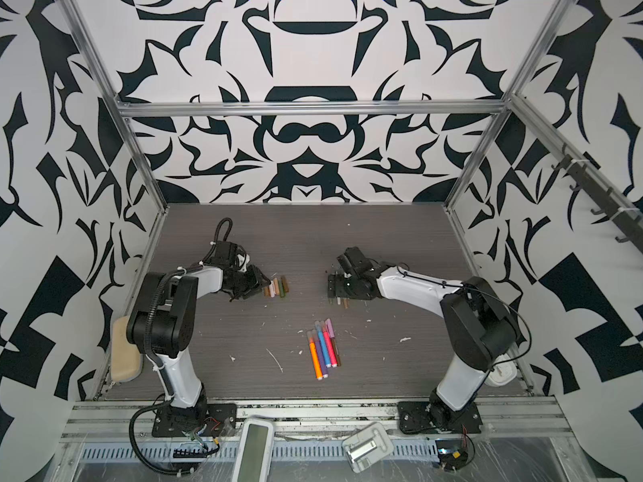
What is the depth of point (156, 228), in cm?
122.2
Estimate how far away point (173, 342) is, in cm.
49.6
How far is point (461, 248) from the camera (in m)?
1.14
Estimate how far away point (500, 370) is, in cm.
80.2
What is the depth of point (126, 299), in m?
1.03
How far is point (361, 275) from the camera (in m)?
0.71
